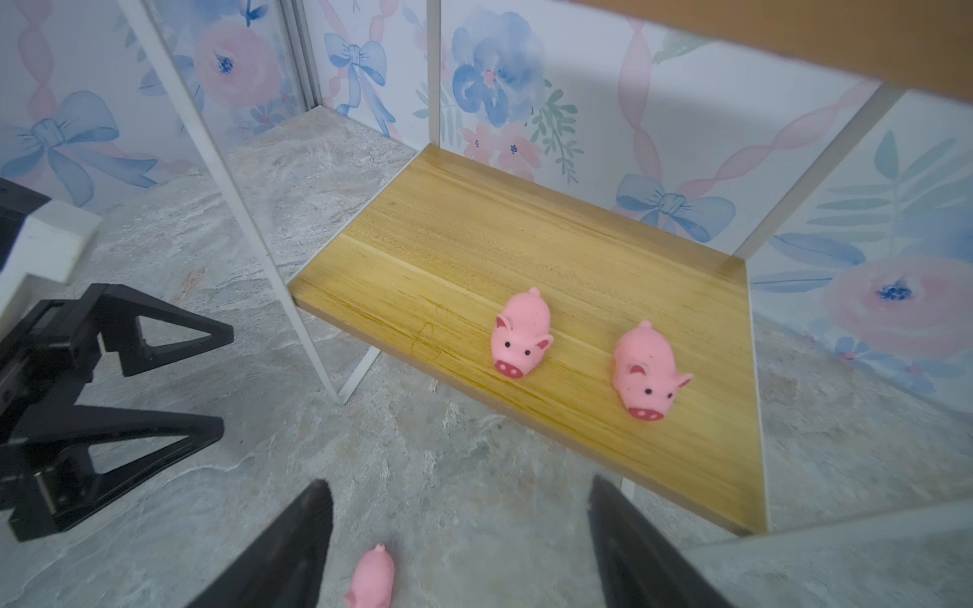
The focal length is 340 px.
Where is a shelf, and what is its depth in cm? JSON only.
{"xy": [447, 237], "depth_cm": 26.0}
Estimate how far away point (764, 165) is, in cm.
39.0
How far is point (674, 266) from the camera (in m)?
0.26
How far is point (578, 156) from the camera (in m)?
0.50
